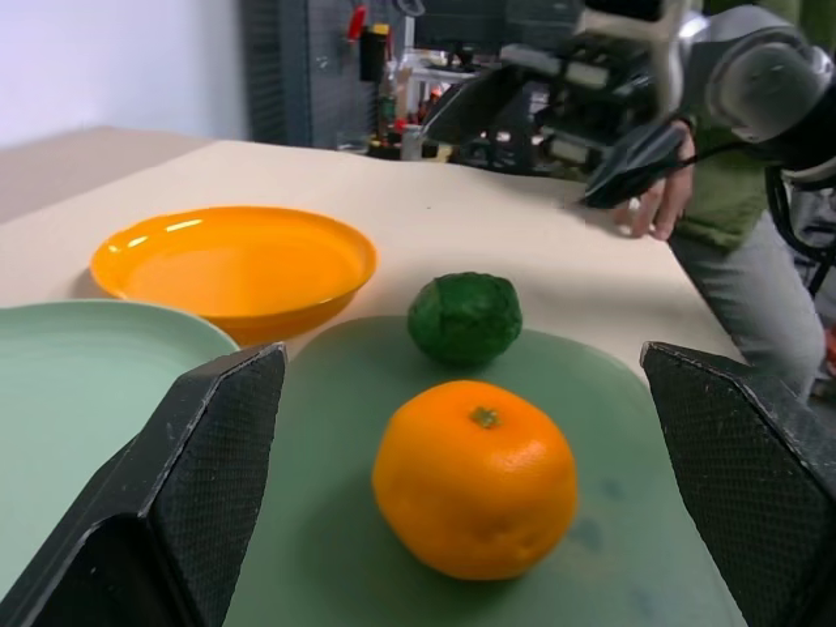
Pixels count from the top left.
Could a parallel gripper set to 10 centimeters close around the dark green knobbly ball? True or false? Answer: True
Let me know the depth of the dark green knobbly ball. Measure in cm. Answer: 28.1 centimeters
